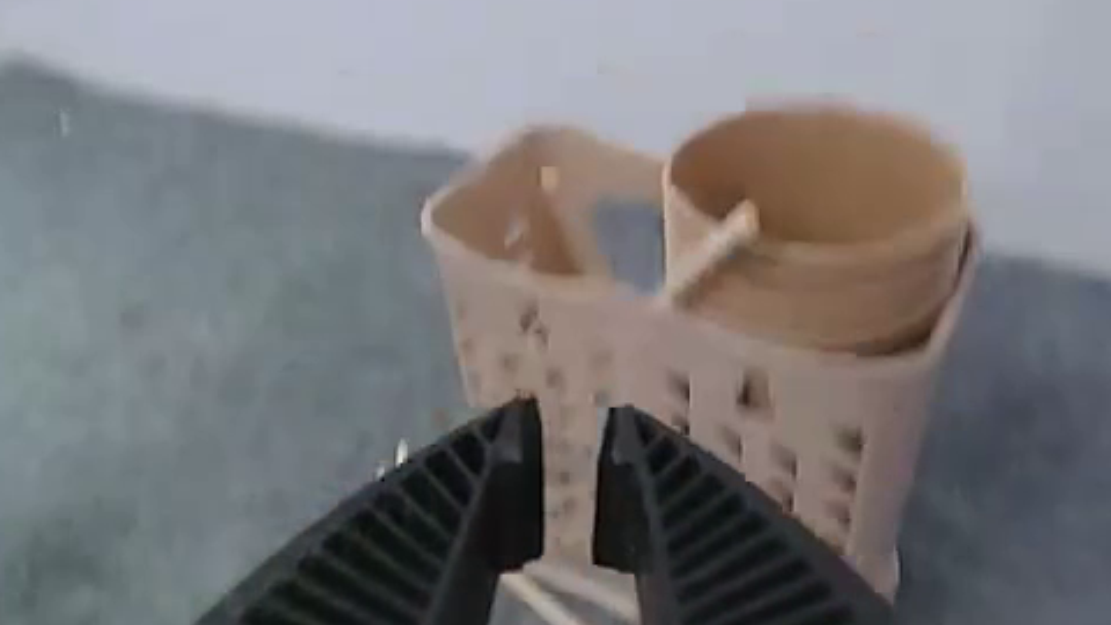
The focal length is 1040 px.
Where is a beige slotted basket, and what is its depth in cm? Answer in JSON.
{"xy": [820, 429], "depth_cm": 26.7}
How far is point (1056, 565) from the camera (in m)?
0.38
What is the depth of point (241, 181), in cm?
58.6
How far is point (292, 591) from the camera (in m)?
0.09
